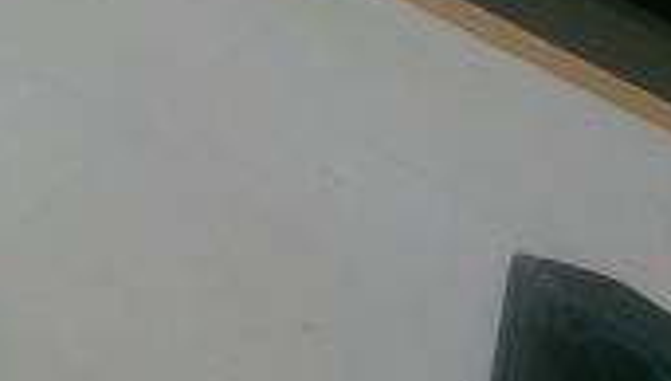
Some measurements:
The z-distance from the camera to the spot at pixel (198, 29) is 36.2 cm.
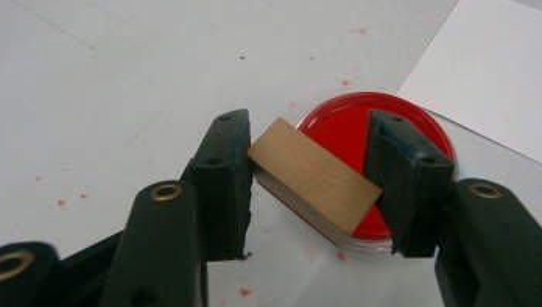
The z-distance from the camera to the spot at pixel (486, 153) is 16.2 cm.
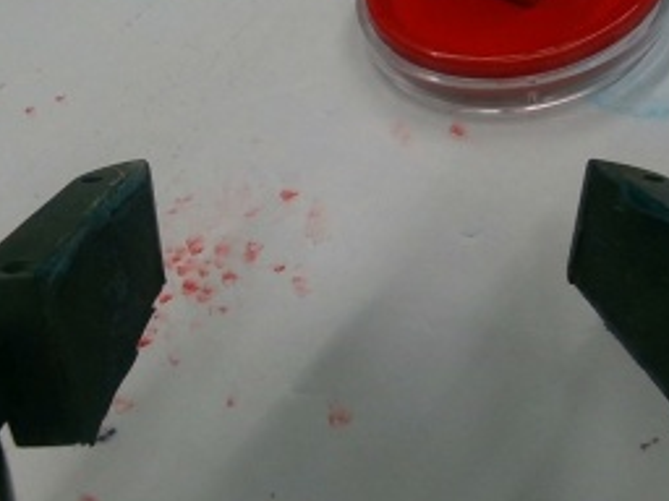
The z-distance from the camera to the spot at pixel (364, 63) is 16.0 cm.
